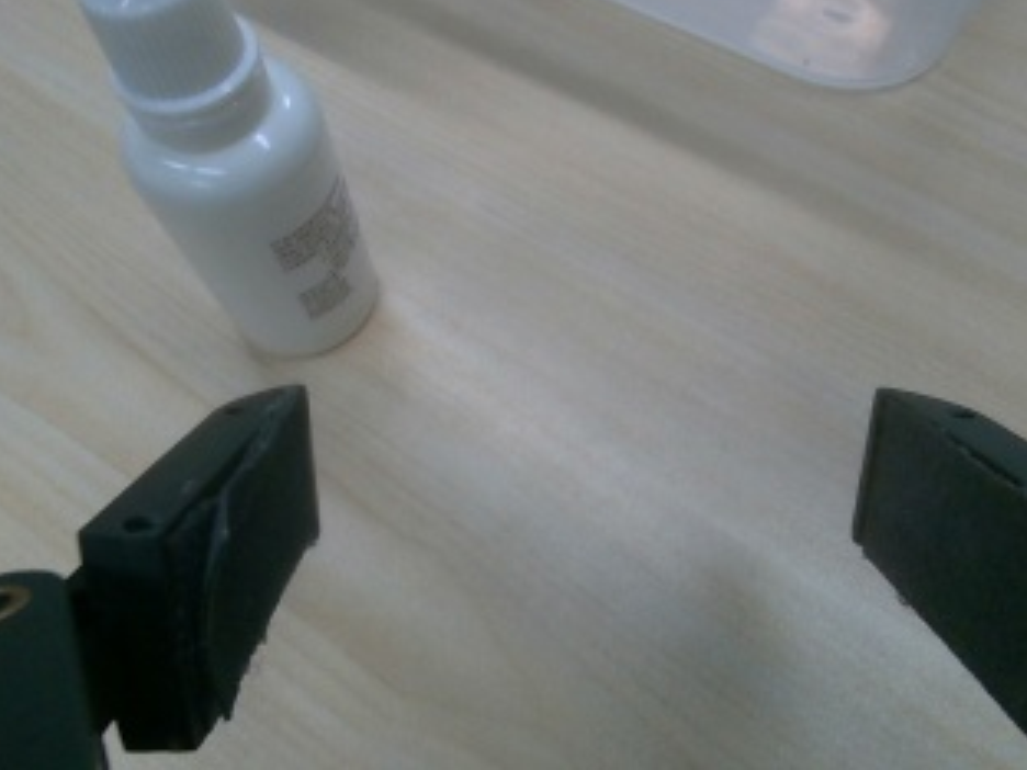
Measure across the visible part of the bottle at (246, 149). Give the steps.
Physical size: about 2.9 cm
Endpoints: (135, 189), (325, 122)
Size in the image = sqrt((325 - 135)^2 + (189 - 122)^2) = 201 px
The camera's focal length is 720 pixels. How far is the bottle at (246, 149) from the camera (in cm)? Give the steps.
Depth = focal length * physical size / size in the image = 720 * 2.9 / 201 = 10.4 cm
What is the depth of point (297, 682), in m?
0.12
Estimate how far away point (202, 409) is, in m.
0.14
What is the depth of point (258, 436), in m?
0.08
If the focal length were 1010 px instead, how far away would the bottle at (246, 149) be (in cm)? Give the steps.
Depth = focal length * physical size / size in the image = 1010 * 2.9 / 201 = 14.6 cm
